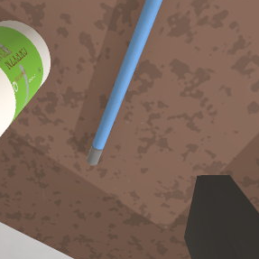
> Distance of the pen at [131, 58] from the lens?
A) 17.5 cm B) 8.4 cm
A
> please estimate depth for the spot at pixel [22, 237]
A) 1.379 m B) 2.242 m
A
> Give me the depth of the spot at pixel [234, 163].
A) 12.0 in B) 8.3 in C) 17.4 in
B
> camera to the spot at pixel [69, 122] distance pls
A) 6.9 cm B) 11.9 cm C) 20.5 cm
C
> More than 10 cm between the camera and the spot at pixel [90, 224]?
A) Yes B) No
A
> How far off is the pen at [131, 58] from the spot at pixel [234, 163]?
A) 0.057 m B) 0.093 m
B
